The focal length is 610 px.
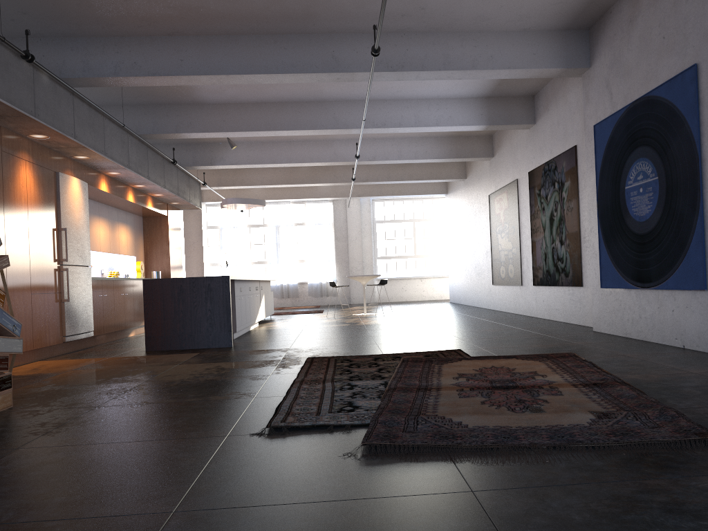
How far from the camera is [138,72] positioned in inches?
299

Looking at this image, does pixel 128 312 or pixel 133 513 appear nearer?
pixel 133 513

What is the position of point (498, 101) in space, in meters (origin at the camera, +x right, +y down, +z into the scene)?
(2.09, -3.14, 10.86)

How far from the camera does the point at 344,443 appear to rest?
10.0 ft

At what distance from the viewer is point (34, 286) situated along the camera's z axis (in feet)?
24.4

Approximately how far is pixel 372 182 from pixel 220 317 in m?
9.20

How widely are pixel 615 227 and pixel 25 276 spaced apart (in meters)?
7.09

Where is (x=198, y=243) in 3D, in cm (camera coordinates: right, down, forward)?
(-560, -111, 1889)

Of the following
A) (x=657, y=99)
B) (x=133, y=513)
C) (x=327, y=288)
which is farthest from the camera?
(x=327, y=288)

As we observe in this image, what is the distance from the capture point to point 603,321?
26.1ft

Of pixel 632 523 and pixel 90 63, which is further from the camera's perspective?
pixel 90 63

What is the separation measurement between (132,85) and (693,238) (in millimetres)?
6872

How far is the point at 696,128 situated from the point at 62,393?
6.06m

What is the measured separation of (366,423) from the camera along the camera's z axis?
3421mm

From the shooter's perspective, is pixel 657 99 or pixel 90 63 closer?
pixel 657 99

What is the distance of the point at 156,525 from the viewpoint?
210cm

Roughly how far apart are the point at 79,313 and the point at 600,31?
787 cm

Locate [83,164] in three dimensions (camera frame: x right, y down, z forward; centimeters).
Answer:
(-439, -169, 905)

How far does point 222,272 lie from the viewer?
21.6m

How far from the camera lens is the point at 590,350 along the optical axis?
20.4ft

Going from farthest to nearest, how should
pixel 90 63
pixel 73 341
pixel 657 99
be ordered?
pixel 73 341 > pixel 90 63 > pixel 657 99

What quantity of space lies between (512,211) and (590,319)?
413 centimetres

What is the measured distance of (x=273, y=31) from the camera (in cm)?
764
